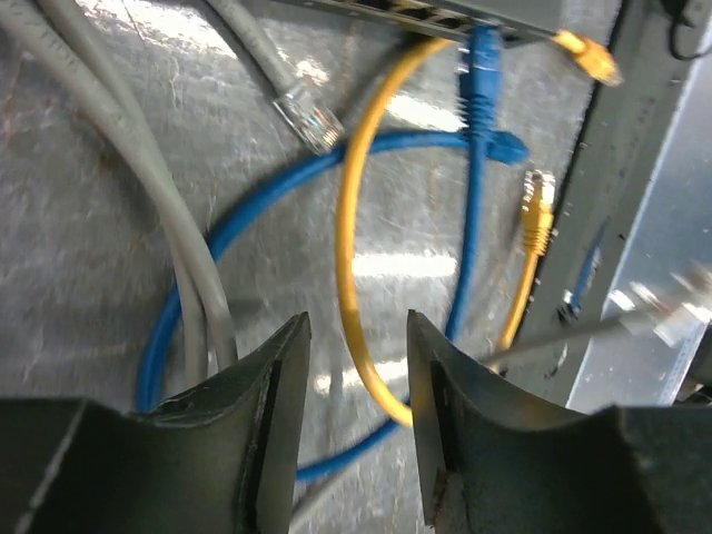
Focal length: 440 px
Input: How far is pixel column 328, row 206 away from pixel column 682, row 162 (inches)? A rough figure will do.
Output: 14in.
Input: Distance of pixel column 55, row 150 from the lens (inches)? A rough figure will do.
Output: 4in.
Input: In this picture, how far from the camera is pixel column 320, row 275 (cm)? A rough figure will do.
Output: 17cm.
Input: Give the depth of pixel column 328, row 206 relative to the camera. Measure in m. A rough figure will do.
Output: 0.16m.
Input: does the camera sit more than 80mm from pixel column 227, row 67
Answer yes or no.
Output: Yes.
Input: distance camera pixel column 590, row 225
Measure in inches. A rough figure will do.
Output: 11in.
